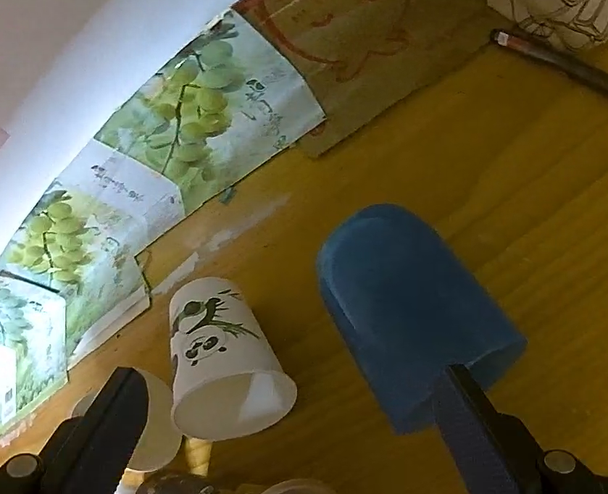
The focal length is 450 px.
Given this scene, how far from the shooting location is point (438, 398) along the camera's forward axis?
111 mm

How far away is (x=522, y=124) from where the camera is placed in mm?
243

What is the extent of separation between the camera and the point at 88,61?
28.4cm

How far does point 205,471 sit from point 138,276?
19.6cm

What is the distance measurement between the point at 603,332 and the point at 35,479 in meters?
0.225

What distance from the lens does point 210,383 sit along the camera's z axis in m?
0.222

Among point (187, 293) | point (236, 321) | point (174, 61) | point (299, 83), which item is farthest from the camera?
point (299, 83)

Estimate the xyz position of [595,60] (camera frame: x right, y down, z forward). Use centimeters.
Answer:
(18.7, -12.0, 22.5)

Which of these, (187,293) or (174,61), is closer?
(187,293)

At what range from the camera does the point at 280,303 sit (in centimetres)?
29.6

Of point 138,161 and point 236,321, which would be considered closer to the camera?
point 236,321

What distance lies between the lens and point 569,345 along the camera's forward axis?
18.6 cm

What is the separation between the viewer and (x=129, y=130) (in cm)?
34.3

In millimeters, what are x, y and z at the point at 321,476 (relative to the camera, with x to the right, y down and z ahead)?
(11, 130, 231)

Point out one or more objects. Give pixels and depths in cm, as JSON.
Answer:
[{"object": "black pen", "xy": [567, 66], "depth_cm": 22.7}, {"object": "blue cup", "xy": [413, 314], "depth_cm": 18.0}, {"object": "white panda-print cup", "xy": [223, 356], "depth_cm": 22.6}]

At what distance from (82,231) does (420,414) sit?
1.210 ft

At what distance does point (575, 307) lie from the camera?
19.2cm

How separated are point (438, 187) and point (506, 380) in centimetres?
12.1
